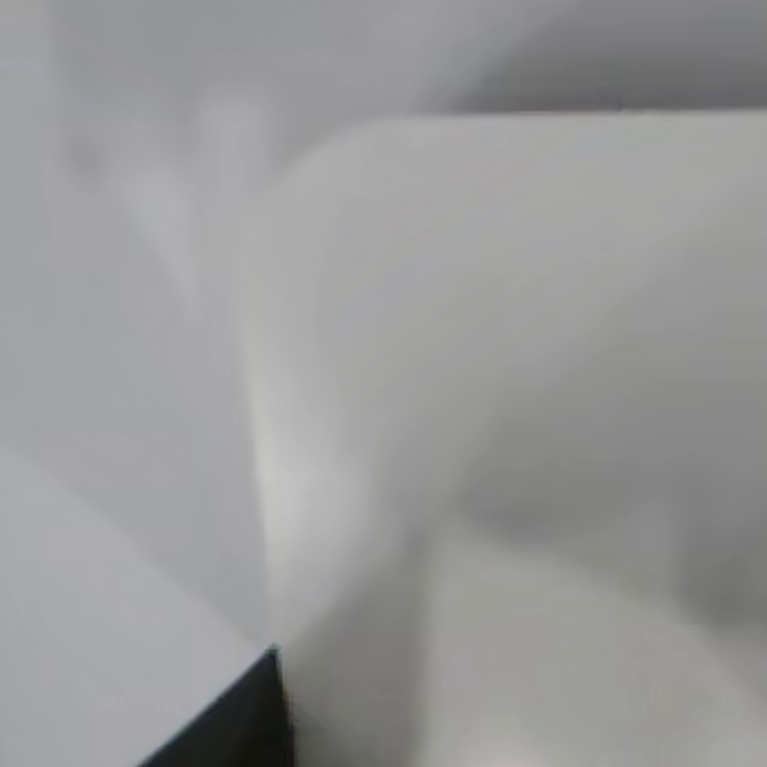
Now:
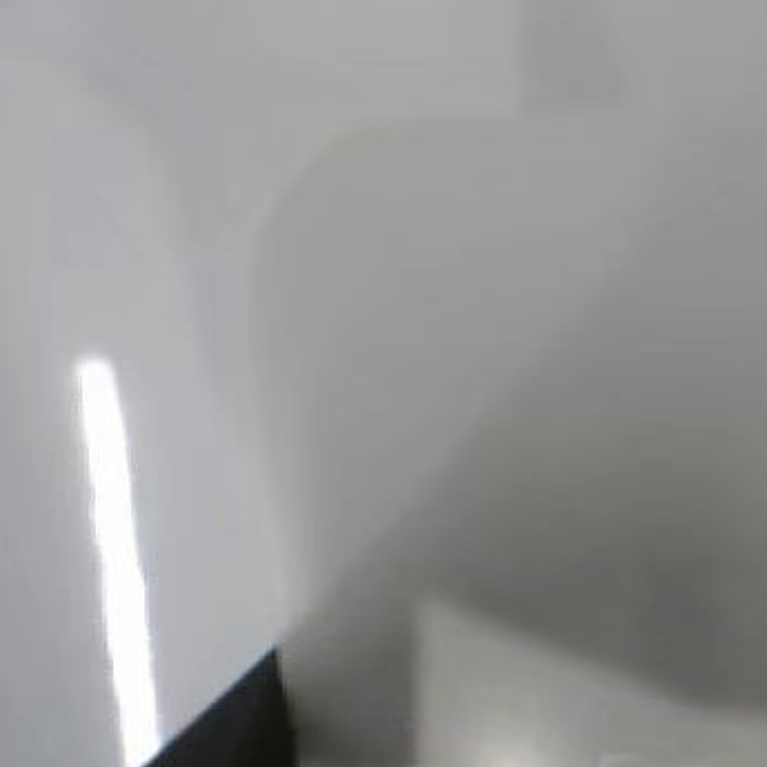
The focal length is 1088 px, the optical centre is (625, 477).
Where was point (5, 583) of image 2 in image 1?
[36, 439]
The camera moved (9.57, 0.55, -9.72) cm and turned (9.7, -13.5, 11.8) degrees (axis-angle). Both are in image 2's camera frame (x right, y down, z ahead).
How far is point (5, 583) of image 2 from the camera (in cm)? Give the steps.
In image 1: (36, 439)
Lens distortion: small
Corrected for the turn = (36, 439) rotated by (-9.7, 13.5, -11.8) degrees = (350, 706)
Disparity in x = 350 − 5 = 345 px
Pixels from centre = 350 − 625 = -275 px
Depth = (focal length × move right − pixels from centre × move ahead) ÷ disparity = (1088 × 9.57 − (-275) × (-9.72)) ÷ 345 = (10412.16 − 2673) ÷ 345 = 7739.16 ÷ 345 = 22.4 cm
